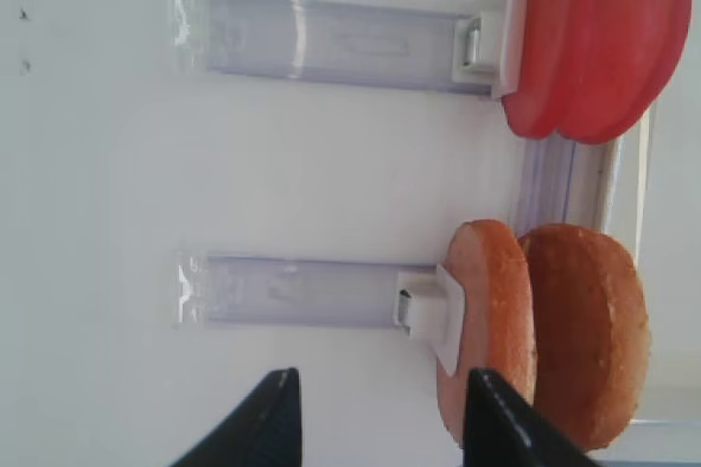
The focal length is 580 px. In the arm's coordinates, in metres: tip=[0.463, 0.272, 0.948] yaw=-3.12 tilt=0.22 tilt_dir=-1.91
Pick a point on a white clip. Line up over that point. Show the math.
White clip: pixel (427, 311)
Going straight down, the gripper lands at: (353, 256)
Offset right in the picture ≈ 0.031 m
Offset up in the picture ≈ -0.018 m
Picture right, in the arm's axes = (cos(yaw), sin(yaw)) = (cos(-3.12), sin(-3.12)) = (-1.000, -0.022)
Picture up, in the arm's axes = (-sin(yaw), cos(yaw)) = (0.022, -1.000)
Move = offset right × picture right + offset up × picture up = 0.031 × (-1.000, -0.022) + (-0.018) × (0.022, -1.000) = (-0.031, 0.017) m
New position = tip + move = (0.463, 0.272) + (-0.031, 0.017) = (0.432, 0.289) m
Distance to move = √((-0.031)² + 0.017²) = 0.035 m
Lined up before the move (within 0.02 m)? 0.035 ≥ 0.02, so no
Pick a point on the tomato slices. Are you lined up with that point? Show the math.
Tomato slices: pixel (593, 65)
Going straight down, the gripper lands at: (353, 256)
Offset right in the picture ≈ 0.088 m
Offset up in the picture ≈ 0.081 m
Picture right, in the arm's axes = (cos(yaw), sin(yaw)) = (cos(-3.12), sin(-3.12)) = (-1.000, -0.022)
Picture up, in the arm's axes = (-sin(yaw), cos(yaw)) = (0.022, -1.000)
Move = offset right × picture right + offset up × picture up = 0.088 × (-1.000, -0.022) + 0.081 × (0.022, -1.000) = (-0.086, -0.083) m
New position = tip + move = (0.463, 0.272) + (-0.086, -0.083) = (0.377, 0.189) m
Distance to move = √((-0.086)² + (-0.083)²) = 0.120 m
Lined up (within 0.02 m)? 0.120 ≥ 0.02, so no
